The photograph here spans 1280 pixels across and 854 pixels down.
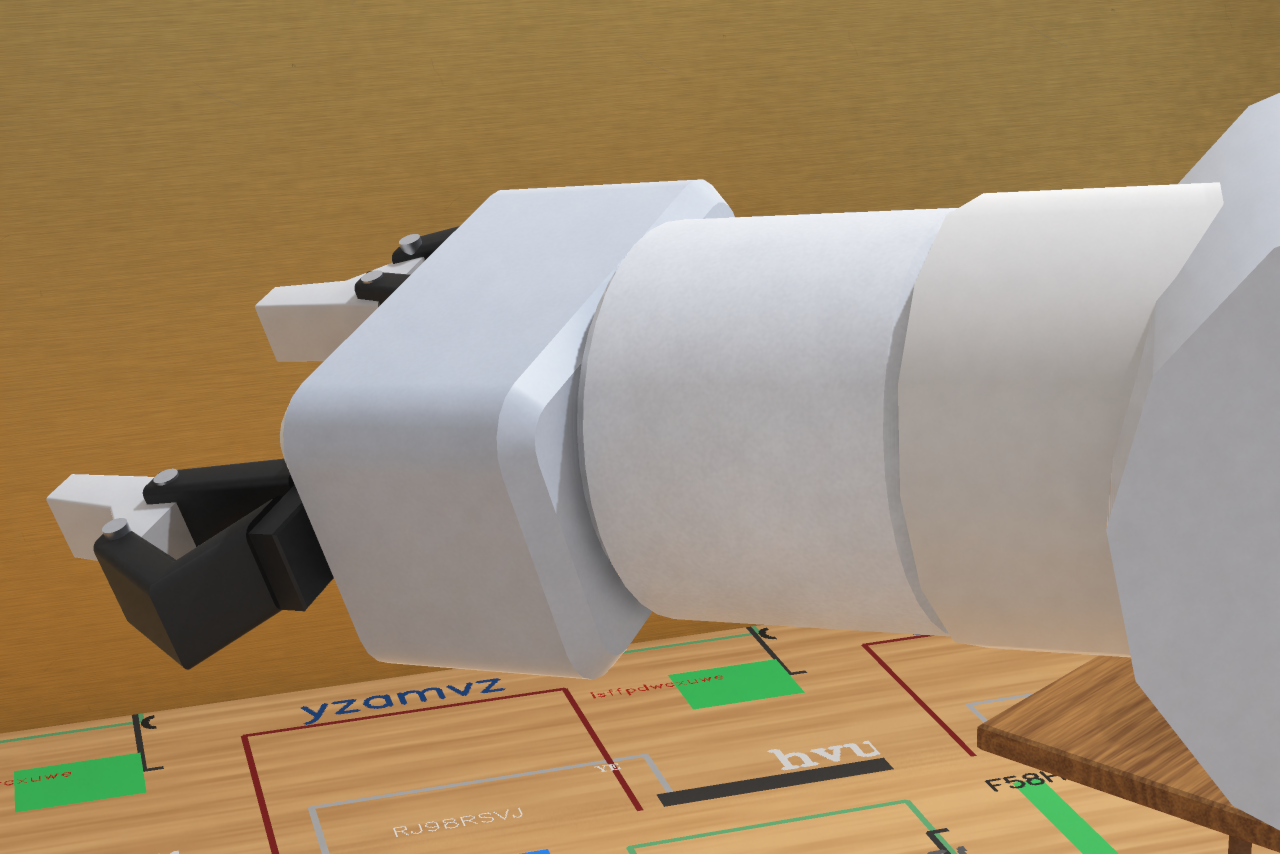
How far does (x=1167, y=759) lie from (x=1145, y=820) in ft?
0.61

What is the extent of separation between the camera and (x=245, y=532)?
1.180ft

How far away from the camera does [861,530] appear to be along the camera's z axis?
319 millimetres

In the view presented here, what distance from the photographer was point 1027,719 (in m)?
0.59

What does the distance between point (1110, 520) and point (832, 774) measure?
526mm

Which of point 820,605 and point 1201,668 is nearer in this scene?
point 1201,668

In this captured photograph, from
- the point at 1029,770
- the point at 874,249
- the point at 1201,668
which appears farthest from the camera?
the point at 1029,770

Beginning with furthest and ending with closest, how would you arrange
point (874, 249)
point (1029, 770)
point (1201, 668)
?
point (1029, 770)
point (874, 249)
point (1201, 668)

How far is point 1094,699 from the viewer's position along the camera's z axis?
23.77 inches

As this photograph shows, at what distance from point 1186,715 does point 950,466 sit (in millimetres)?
51

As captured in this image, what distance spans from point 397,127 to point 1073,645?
53.5 centimetres

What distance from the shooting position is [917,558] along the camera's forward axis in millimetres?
316

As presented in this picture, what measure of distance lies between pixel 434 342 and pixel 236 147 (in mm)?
464

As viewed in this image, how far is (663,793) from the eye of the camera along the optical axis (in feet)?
2.53

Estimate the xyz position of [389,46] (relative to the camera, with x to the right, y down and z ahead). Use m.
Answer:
(-0.093, -0.141, 0.801)

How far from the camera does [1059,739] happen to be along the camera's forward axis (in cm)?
58.1

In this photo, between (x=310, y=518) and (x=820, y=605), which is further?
(x=310, y=518)

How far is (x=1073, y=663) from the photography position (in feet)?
2.85

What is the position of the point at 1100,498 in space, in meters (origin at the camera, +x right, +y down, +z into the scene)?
(0.063, 0.010, 0.296)

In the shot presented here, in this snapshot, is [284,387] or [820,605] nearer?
[820,605]

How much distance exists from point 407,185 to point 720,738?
0.787 feet

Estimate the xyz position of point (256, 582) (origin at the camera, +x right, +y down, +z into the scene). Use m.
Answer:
(-0.064, 0.026, 0.363)

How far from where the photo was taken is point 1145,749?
22.58 inches
